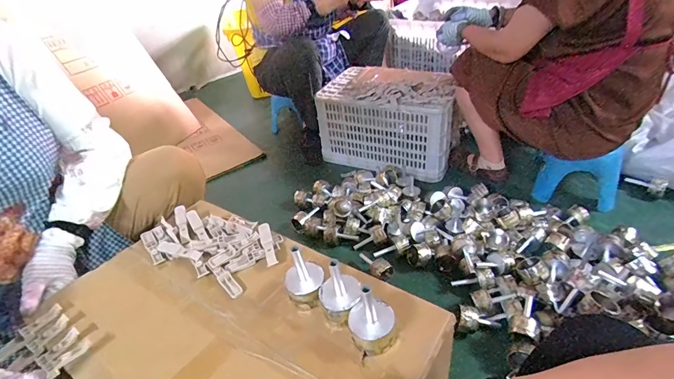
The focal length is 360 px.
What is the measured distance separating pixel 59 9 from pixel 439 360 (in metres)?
2.625

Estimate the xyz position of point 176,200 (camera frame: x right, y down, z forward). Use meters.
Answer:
(-0.351, 0.024, 0.800)

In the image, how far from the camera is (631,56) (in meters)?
0.824

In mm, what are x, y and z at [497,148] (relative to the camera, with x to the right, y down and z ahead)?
(586, -149, 1296)

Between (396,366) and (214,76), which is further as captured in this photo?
(214,76)

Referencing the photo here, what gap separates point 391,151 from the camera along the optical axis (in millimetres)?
1434

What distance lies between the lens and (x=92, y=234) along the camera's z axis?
785 millimetres

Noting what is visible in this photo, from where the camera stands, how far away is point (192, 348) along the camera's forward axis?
1.753 ft

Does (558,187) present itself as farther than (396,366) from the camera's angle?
Yes

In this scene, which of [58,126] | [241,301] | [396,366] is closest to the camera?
[396,366]

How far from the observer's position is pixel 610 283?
0.768 m

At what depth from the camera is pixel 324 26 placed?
1.635 meters

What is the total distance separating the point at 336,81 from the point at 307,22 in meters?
0.258

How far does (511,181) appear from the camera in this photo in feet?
4.307

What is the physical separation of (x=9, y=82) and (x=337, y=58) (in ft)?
4.373

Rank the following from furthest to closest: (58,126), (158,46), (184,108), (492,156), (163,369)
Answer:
(158,46), (184,108), (492,156), (58,126), (163,369)

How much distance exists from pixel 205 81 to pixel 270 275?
2.358 meters

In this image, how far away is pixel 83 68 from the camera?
163.7 centimetres

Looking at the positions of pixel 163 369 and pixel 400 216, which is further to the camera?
pixel 400 216

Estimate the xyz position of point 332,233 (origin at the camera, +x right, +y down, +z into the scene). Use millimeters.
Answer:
(-14, 139, 1132)

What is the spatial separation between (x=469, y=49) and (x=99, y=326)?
1.222m

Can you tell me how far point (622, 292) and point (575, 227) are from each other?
34.2 cm

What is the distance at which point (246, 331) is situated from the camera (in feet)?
1.776
